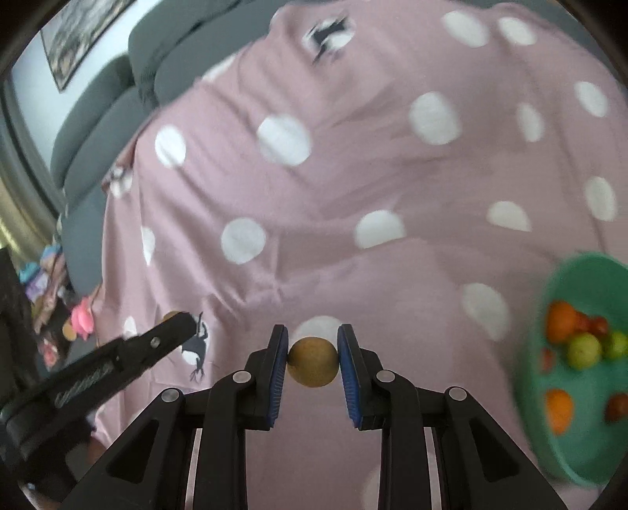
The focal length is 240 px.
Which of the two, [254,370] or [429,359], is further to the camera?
[429,359]

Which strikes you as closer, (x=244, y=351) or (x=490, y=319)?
(x=490, y=319)

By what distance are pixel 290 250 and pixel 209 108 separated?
0.24m

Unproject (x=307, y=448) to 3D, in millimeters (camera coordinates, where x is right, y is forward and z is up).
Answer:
(-5, 180, -168)

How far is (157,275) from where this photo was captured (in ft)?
1.09

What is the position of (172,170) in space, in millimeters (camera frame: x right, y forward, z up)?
(-224, 316, 156)

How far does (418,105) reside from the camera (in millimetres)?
228

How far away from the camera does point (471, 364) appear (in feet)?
0.53

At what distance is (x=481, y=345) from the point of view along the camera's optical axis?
0.519ft

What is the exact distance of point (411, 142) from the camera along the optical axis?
259mm

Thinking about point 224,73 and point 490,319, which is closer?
point 490,319

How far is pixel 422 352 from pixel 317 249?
0.627ft

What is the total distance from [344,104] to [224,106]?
0.16 metres

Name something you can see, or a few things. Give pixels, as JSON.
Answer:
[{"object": "green bowl", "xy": [565, 443]}, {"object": "grey sofa", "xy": [106, 118]}]

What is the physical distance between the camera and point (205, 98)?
259 mm

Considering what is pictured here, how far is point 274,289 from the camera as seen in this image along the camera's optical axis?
0.30m

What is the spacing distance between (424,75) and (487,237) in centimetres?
22.2

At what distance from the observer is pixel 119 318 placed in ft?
1.22
